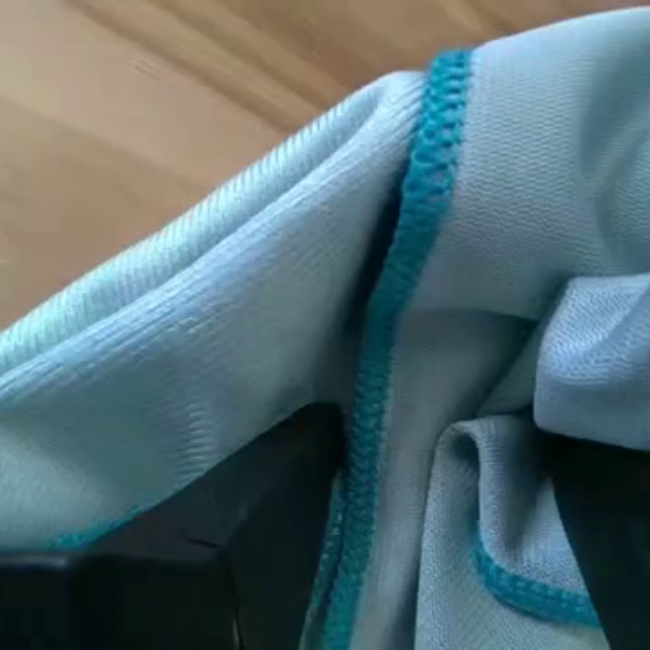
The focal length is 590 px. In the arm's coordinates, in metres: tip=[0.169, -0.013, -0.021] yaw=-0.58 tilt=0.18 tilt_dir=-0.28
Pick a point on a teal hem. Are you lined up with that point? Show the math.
Teal hem: pixel (387, 304)
Spot straight below the gripper: (443, 427)
Error right in the picture ≈ -0.013 m
Error up in the picture ≈ 0.030 m
Picture right, in the arm's axes = (cos(yaw), sin(yaw)) = (cos(-0.58), sin(-0.58)) = (0.836, -0.548)
Picture up, in the arm's axes = (-sin(yaw), cos(yaw)) = (0.548, 0.836)
Move = error right * picture right + error up * picture up = -0.013 * (0.836, -0.548) + 0.030 * (0.548, 0.836) = (0.006, 0.032) m
Goal = tip + move = (0.169, -0.013) + (0.006, 0.032) = (0.175, 0.019) m
Length of the move = sqrt(0.006^2 + 0.032^2) = 0.033 m
Lined up (within 0.02 m)? 0.033 >= 0.02, so no
